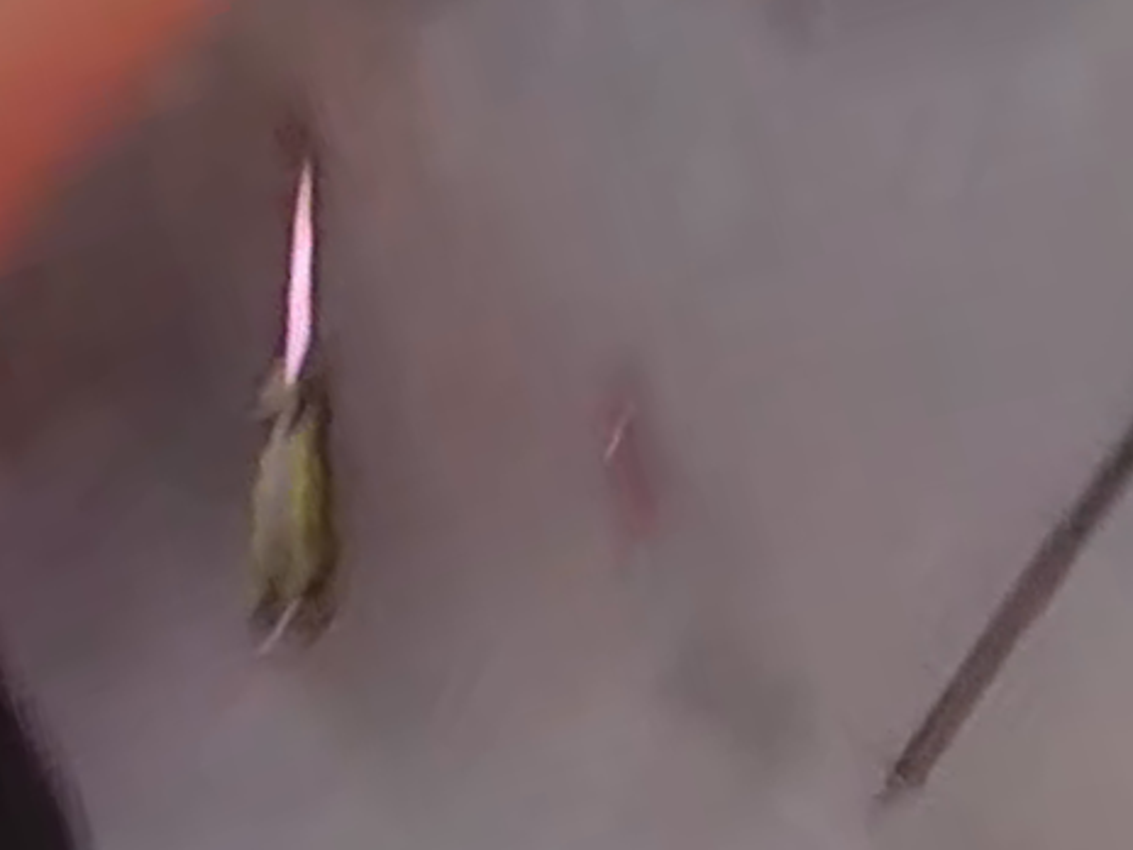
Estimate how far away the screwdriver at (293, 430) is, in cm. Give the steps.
Edge pixels: (302, 159), (302, 638)
True size across the line of sight ~ 18.0 cm
Apparent size = 638 - 159 = 479 px
Focal length ~ 1900 px
Distance = focal length * true size / apparent size = 1900 * 18.0 / 479 = 71.4 cm
